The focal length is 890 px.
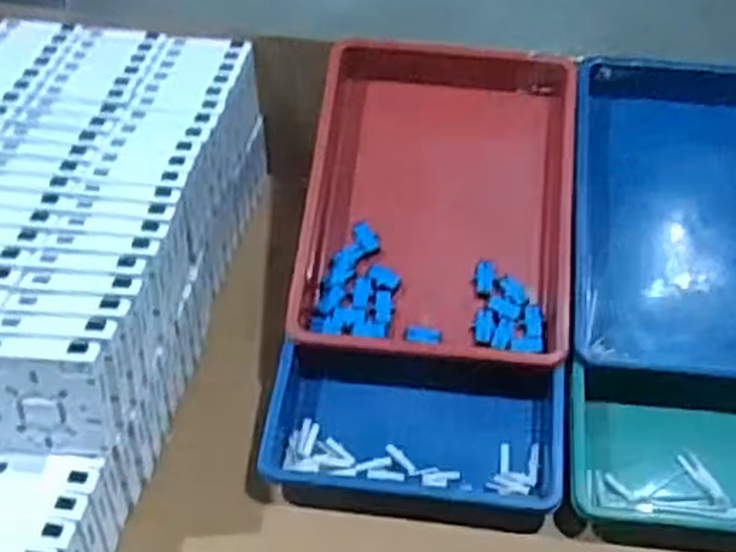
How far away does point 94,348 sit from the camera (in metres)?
0.608

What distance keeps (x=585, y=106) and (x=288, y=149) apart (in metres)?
0.316

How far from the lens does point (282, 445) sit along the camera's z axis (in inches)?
28.79

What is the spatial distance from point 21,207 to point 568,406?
0.463m

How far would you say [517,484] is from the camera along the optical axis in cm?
71.1

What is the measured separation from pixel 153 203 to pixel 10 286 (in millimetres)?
127

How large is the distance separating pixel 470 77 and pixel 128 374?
43.1 cm

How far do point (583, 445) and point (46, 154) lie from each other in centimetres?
50.8

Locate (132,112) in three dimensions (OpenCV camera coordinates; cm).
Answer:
(-21.2, -14.7, 80.6)

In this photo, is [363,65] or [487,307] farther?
[363,65]

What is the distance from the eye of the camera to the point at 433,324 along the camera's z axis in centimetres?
81.4

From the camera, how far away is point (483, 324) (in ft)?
2.524

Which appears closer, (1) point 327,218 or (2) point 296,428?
(2) point 296,428

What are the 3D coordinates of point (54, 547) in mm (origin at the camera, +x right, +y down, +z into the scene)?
(-205, 178, 589)

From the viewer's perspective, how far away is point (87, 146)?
768 millimetres

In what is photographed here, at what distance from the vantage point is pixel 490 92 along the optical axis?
0.853 m

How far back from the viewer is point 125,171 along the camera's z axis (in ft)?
2.439

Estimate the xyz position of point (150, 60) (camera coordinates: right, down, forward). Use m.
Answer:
(-0.209, -0.208, 0.862)

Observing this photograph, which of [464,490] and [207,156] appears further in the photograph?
[207,156]

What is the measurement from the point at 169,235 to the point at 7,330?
5.66 inches

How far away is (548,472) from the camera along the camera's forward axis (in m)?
0.701
